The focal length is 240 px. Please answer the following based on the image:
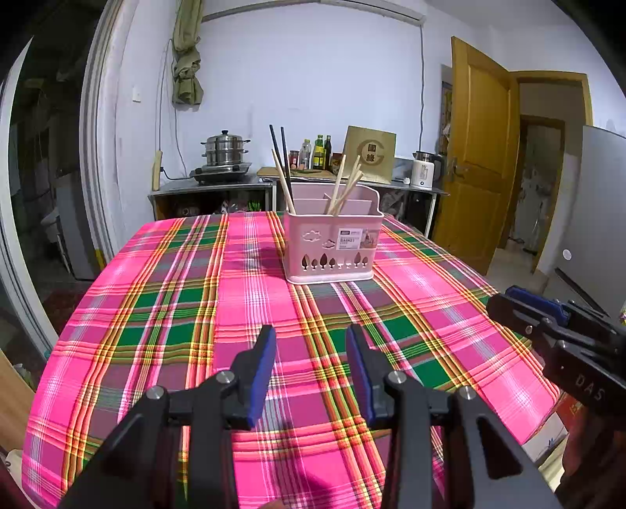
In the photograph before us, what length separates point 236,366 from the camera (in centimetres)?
8.5

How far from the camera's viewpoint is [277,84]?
131.0 centimetres

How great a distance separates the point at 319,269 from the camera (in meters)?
0.372

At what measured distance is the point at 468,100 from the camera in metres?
1.078

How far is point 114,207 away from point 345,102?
1.605m

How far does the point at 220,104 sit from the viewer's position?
1329 millimetres

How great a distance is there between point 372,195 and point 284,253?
0.198 m

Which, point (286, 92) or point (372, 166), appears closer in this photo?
point (372, 166)

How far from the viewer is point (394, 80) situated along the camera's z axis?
132.0 cm

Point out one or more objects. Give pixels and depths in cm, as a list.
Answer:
- white kettle (425, 170): 125.9 cm
- wooden door (477, 157): 130.0 cm
- plaid-covered table (243, 298): 33.0 cm
- gold box (370, 155): 120.6 cm
- pink plastic utensil basket (333, 239): 35.0 cm
- metal counter (219, 188): 116.4 cm

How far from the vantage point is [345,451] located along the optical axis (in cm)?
15.5

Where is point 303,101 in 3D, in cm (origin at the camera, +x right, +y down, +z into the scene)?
(-4.8, -117.4, 139.4)

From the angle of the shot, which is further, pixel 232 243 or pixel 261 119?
pixel 261 119

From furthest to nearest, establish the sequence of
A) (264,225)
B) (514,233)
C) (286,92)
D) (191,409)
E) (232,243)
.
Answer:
(514,233) → (286,92) → (264,225) → (232,243) → (191,409)

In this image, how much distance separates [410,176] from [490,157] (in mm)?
742

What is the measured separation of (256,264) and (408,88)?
6.160 ft

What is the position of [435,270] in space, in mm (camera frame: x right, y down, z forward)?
(248, 4, 430)

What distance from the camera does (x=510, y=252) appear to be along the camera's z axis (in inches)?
101.42
